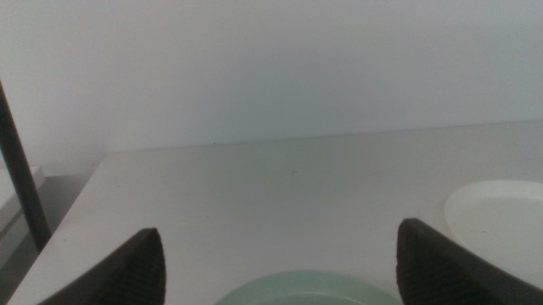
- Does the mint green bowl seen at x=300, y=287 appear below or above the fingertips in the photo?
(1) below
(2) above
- (1) below
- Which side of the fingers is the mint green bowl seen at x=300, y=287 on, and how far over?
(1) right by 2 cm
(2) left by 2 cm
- (1) right by 2 cm
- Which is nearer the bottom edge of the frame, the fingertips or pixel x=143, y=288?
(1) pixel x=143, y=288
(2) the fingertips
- (1) pixel x=143, y=288
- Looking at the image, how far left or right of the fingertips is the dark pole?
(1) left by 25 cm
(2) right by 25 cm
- (1) left by 25 cm
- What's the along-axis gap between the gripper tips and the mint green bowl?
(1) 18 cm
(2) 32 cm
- (1) 18 cm
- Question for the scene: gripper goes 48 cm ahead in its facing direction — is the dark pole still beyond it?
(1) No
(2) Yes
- (1) No
